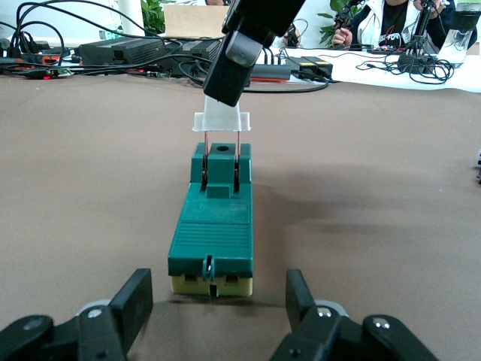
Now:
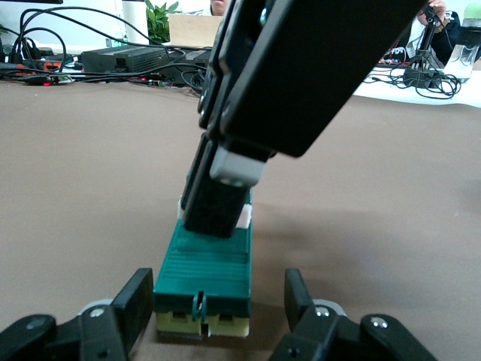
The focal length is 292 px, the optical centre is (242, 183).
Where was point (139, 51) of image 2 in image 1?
[136, 43]
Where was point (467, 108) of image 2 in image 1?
[459, 92]
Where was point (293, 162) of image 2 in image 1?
[289, 146]
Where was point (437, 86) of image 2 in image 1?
[430, 71]
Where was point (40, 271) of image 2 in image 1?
[61, 247]
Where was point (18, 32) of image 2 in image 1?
[15, 26]
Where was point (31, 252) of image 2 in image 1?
[52, 231]
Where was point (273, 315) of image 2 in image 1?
[273, 278]
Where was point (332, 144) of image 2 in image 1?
[327, 129]
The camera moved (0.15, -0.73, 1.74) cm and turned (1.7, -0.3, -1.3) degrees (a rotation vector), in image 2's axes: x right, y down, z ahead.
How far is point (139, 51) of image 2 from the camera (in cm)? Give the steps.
In image 1: (136, 43)
Lens distortion: small
With the camera's turn undone = (136, 43) rotated by (-1.7, 0.3, 1.3) degrees = (142, 51)
Shift in x = 142 − 139 = 3 px, too small to triangulate
Depth ≈ 69.7 cm
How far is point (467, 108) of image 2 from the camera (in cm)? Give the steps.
In image 1: (459, 92)
Lens distortion: small
With the camera's turn undone = (459, 92) rotated by (-1.7, 0.3, 1.3) degrees = (461, 106)
Shift in x = 461 − 467 = -6 px, too small to triangulate
Depth ≈ 55.2 cm
